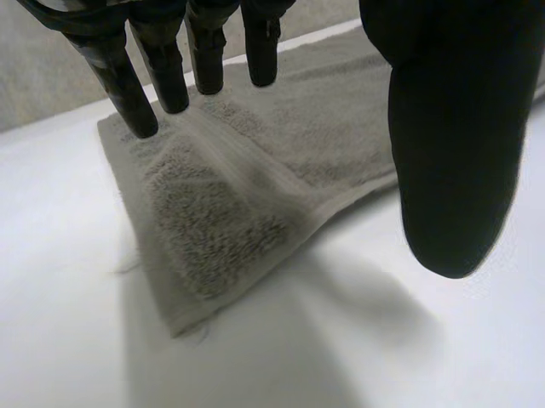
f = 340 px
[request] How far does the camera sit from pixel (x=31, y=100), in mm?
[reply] Its depth is about 602 mm.
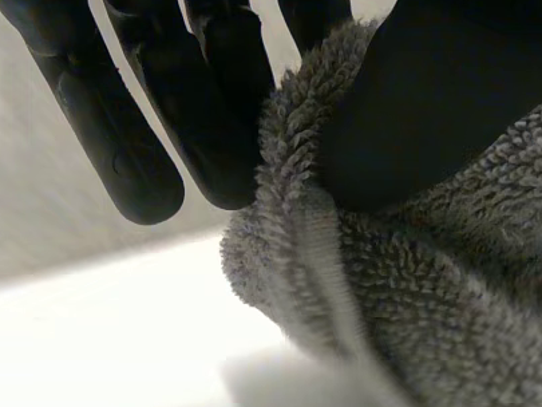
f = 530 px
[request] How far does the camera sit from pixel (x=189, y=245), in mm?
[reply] Its depth is about 585 mm.
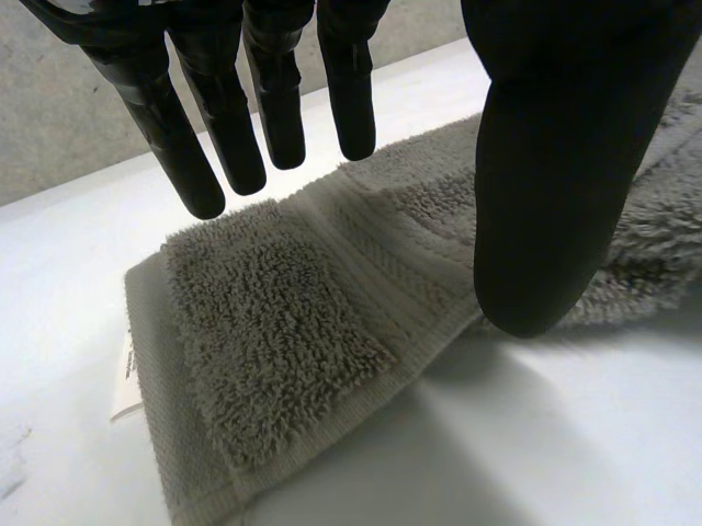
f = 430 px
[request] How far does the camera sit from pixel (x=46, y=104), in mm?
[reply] Its depth is about 574 mm.
